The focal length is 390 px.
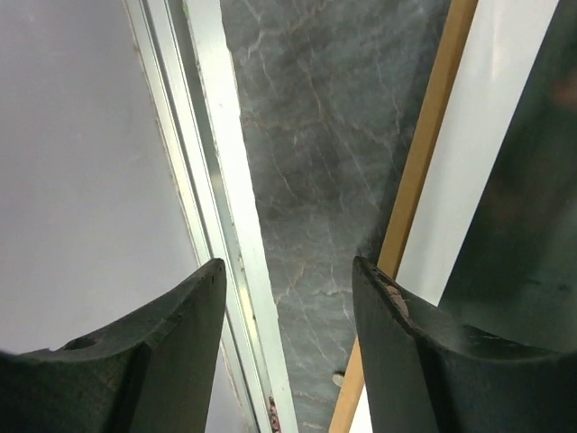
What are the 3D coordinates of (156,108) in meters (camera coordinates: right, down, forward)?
(-0.074, -0.060, 0.218)

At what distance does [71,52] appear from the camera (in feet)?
0.57

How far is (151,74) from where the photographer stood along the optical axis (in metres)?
0.21

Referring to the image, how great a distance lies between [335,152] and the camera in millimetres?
131

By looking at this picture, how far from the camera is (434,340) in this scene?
72 millimetres

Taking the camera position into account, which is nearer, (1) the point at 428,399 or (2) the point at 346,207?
(1) the point at 428,399

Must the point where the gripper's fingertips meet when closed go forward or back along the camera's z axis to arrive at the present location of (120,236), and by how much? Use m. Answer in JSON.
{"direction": "forward", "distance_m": 0.060}

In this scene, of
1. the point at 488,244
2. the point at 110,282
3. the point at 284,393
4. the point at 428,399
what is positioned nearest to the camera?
the point at 428,399

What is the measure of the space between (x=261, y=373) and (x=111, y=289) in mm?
104

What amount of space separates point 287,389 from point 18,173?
173 mm

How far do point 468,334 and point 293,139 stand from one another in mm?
84

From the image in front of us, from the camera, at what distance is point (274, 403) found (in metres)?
0.25

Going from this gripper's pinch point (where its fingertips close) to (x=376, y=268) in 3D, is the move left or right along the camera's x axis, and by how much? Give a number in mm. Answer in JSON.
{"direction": "right", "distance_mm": 29}

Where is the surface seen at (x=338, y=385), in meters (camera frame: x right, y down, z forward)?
(0.025, 0.084, 0.193)

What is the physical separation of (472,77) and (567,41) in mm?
21

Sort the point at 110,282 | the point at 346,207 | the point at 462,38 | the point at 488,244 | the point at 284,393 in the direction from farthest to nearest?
the point at 284,393, the point at 110,282, the point at 346,207, the point at 488,244, the point at 462,38

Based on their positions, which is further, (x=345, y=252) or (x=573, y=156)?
(x=345, y=252)

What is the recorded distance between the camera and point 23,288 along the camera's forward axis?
0.540ft

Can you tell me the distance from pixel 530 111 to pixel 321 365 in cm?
14.4

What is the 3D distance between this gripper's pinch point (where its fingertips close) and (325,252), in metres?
0.02

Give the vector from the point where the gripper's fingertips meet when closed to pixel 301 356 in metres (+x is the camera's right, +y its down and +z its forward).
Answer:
(0.007, 0.051, 0.045)

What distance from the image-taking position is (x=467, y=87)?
10.2 cm

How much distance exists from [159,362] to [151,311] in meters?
0.02

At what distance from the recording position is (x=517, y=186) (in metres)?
0.11

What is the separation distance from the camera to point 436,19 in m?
0.10

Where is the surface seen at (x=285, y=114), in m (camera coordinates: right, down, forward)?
(-0.001, -0.035, 0.132)

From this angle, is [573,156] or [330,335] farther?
[330,335]
